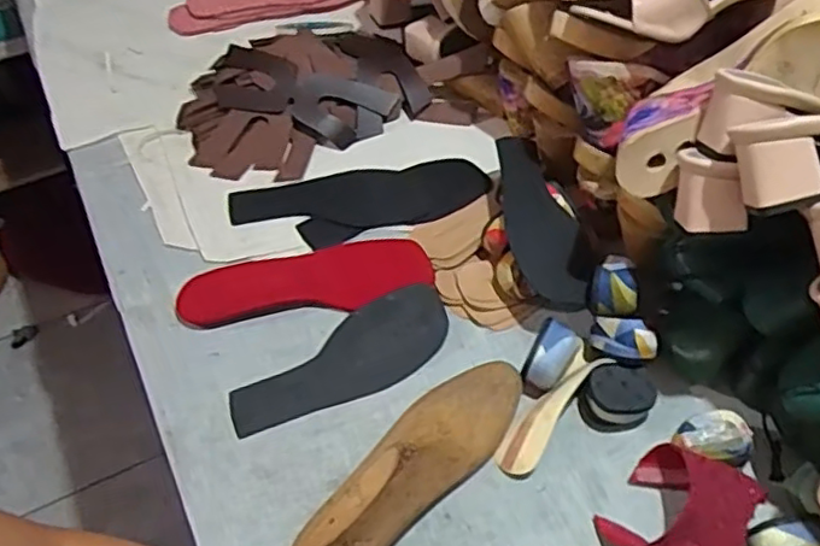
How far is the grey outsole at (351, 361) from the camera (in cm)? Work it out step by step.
Endpoints: (233, 425), (445, 309)
Real size ≈ 22.2 cm
Size in the image = √((445 − 233)² + (425 − 309)²) = 242 px
Focal length ≈ 730 px
Depth = focal length × real size / size in the image = 730 × 22.2 / 242 = 67.0 cm
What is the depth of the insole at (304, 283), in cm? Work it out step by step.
Endpoints: (174, 308), (431, 261)
Real size ≈ 25.3 cm
Size in the image = √((431 − 174)² + (308 − 261)²) = 261 px
Depth = focal length × real size / size in the image = 730 × 25.3 / 261 = 70.8 cm
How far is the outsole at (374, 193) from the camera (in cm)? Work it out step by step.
Endpoints: (229, 215), (490, 185)
Real size ≈ 28.6 cm
Size in the image = √((490 − 229)² + (215 − 185)²) = 263 px
Depth = focal length × real size / size in the image = 730 × 28.6 / 263 = 79.4 cm
